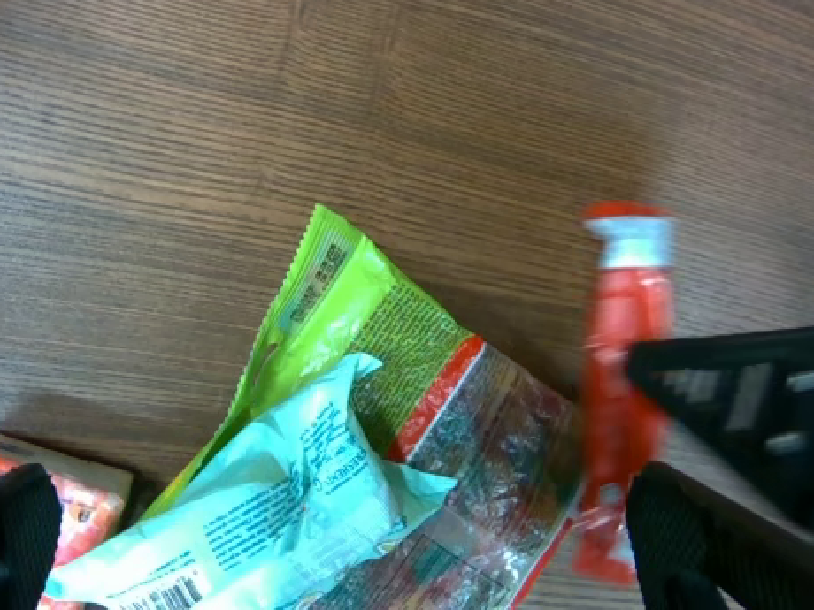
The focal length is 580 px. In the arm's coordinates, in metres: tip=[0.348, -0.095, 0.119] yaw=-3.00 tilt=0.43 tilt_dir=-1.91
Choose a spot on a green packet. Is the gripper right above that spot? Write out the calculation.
Green packet: at (460, 418)
Going straight down, the gripper lands at: (275, 360)
Offset right in the picture ≈ 0.071 m
Offset up in the picture ≈ -0.023 m
Picture right, in the arm's axes = (cos(yaw), sin(yaw)) = (cos(-3.00), sin(-3.00)) = (-0.990, -0.141)
Picture up, in the arm's axes = (-sin(yaw), cos(yaw)) = (0.141, -0.990)
Move = offset right * picture right + offset up * picture up = 0.071 * (-0.990, -0.141) + (-0.023) * (0.141, -0.990) = (-0.074, 0.013) m
Target = tip + move = (0.348, -0.095) + (-0.074, 0.013) = (0.274, -0.082) m
Distance to move = sqrt((-0.074)^2 + 0.013^2) = 0.075 m
Lined up (within 0.02 m)? 0.075 >= 0.02, so no
